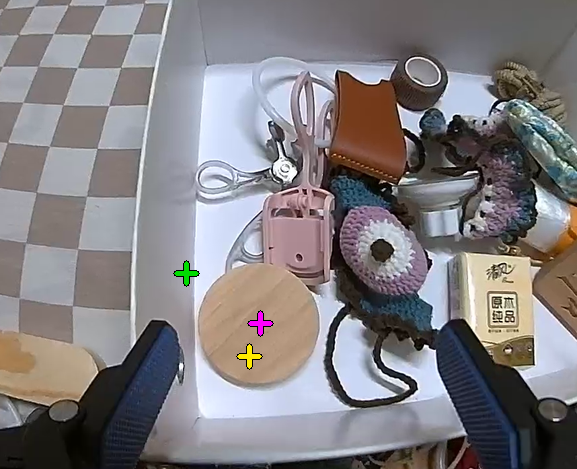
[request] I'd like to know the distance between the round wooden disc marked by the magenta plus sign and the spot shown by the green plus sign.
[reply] 0.050 m
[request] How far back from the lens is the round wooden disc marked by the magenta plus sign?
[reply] 0.224 m
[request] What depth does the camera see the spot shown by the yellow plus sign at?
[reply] 0.220 m
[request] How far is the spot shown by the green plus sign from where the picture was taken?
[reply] 0.229 m
